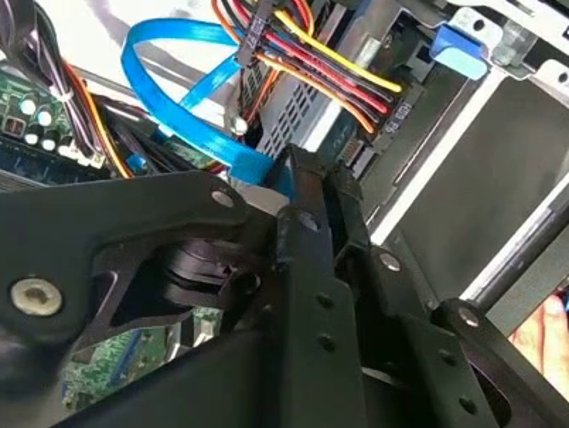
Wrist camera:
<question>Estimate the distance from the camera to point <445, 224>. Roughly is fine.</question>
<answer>269mm</answer>
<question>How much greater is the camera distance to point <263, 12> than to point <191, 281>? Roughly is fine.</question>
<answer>55mm</answer>
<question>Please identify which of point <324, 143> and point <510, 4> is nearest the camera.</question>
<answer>point <510, 4></answer>
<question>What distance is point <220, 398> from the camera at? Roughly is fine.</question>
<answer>73mm</answer>
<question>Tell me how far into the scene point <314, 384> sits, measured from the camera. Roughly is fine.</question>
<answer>72mm</answer>
